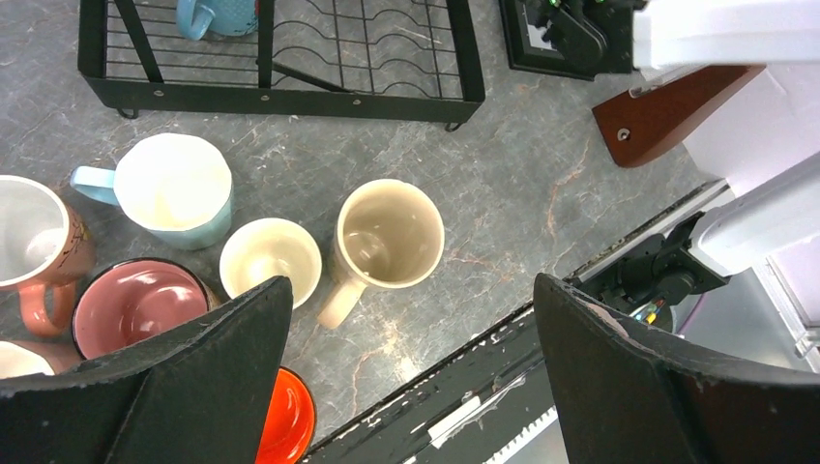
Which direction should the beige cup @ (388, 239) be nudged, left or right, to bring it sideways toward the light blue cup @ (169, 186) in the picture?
left
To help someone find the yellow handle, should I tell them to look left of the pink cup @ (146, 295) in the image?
no
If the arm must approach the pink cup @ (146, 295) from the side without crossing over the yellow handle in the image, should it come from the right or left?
left
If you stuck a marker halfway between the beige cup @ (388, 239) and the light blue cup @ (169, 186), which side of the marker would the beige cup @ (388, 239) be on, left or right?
right
